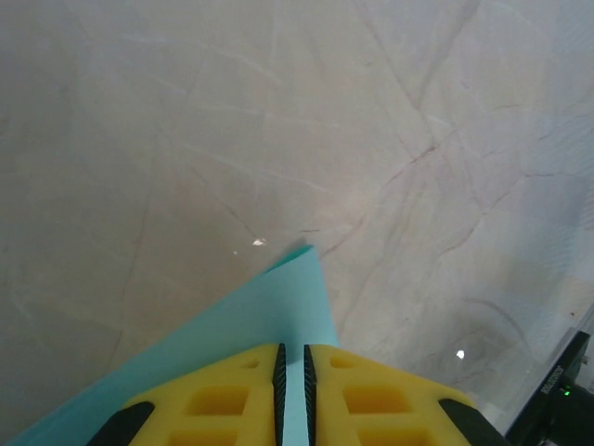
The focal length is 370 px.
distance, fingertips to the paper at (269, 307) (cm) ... 1.7
